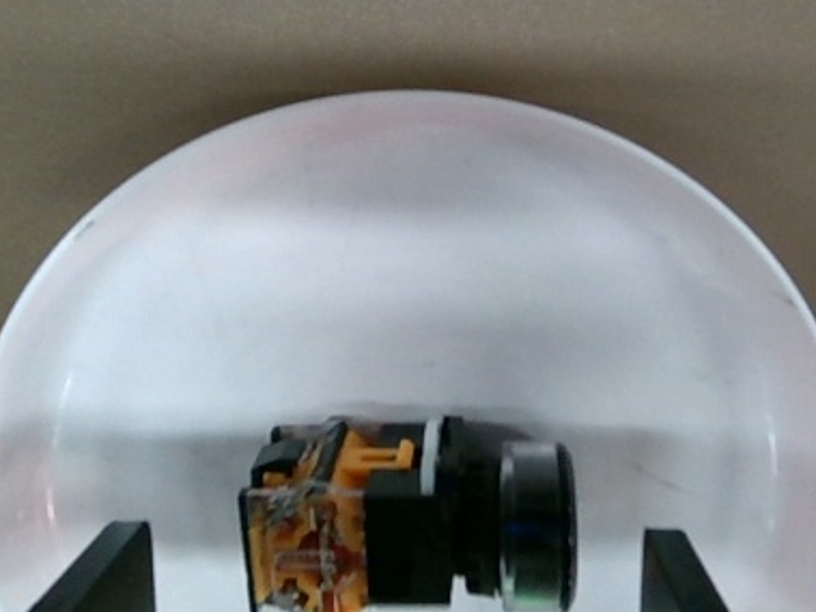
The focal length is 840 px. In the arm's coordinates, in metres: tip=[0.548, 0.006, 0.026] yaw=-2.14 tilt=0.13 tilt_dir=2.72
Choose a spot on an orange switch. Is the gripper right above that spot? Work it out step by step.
Orange switch: at (405, 516)
Going straight down, the gripper lands at: (404, 548)
Offset right in the picture ≈ 0.000 m
Offset up in the picture ≈ 0.007 m
Picture right, in the arm's axes = (cos(yaw), sin(yaw)) = (cos(-2.14), sin(-2.14)) = (-0.539, -0.842)
Picture up, in the arm's axes = (-sin(yaw), cos(yaw)) = (0.842, -0.539)
Move = offset right × picture right + offset up × picture up = 0.000 × (-0.539, -0.842) + 0.007 × (0.842, -0.539) = (0.006, -0.004) m
Goal = tip + move = (0.548, 0.006) + (0.006, -0.004) = (0.554, 0.002) m
Distance to move = √(0.006² + (-0.004)²) = 0.007 m
Lined up (within 0.02 m)? 0.007 < 0.02, so yes
